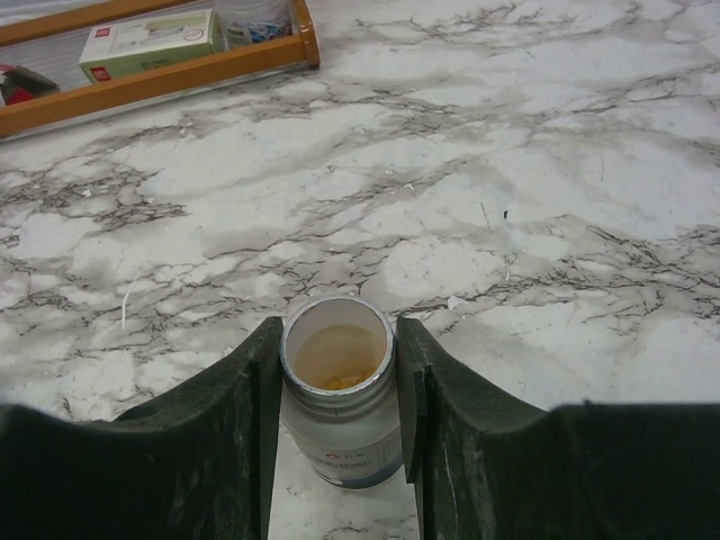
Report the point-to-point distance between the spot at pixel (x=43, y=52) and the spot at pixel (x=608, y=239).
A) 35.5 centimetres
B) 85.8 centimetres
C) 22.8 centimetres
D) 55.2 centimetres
D
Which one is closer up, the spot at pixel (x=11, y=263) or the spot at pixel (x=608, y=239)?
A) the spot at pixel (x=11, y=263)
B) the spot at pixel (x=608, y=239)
B
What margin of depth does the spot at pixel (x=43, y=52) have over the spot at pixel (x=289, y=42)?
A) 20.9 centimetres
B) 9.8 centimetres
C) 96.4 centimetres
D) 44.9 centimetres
B
